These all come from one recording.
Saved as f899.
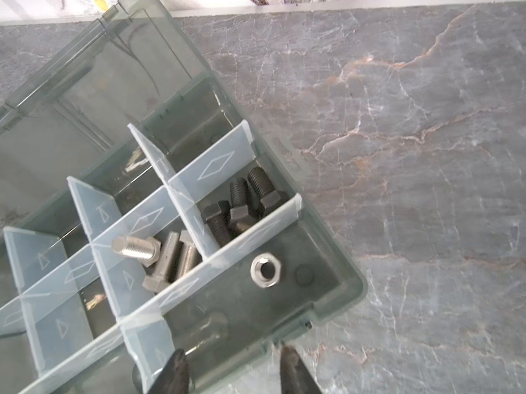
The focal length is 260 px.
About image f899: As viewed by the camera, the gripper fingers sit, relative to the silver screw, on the right.
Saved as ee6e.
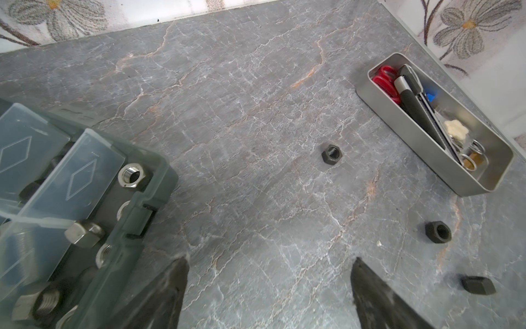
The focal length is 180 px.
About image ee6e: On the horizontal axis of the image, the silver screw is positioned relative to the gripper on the left.
